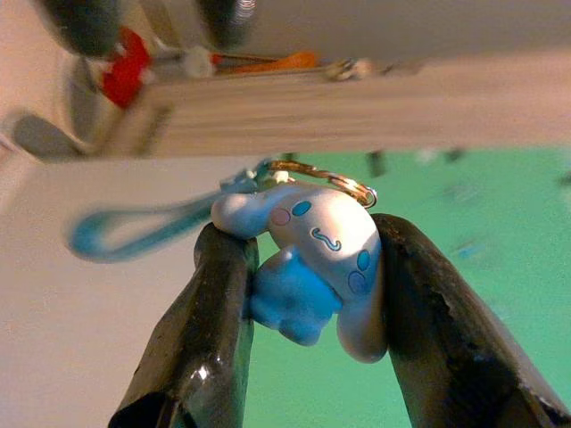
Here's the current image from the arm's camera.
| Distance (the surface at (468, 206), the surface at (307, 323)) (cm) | 54.3 |
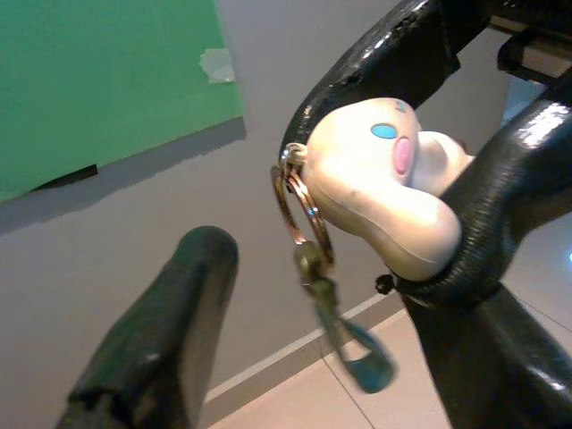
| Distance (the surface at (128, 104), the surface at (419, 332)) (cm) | 49.4 |
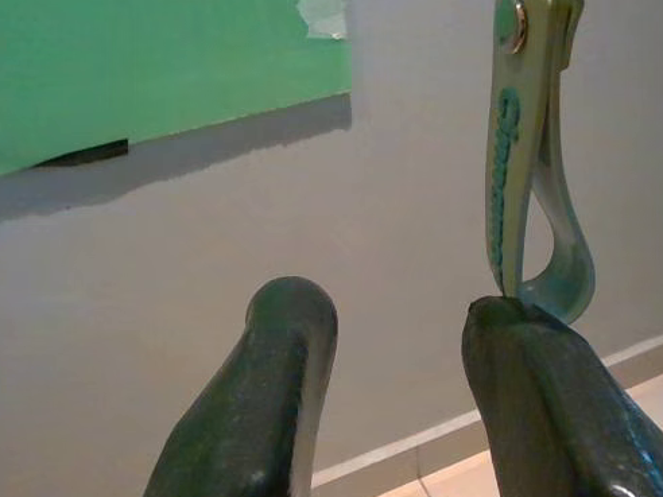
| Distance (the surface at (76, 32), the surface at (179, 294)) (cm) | 28.1 |
